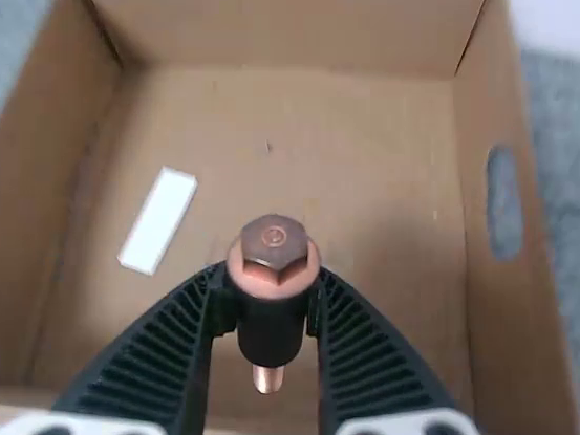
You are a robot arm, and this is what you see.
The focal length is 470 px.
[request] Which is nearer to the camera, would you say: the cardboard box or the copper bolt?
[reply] copper bolt
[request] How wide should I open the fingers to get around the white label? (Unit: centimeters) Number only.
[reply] 2.0
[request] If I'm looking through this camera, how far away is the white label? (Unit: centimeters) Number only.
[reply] 22.4
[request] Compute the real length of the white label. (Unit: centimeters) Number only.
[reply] 5.2
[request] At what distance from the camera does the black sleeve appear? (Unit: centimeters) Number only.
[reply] 11.9
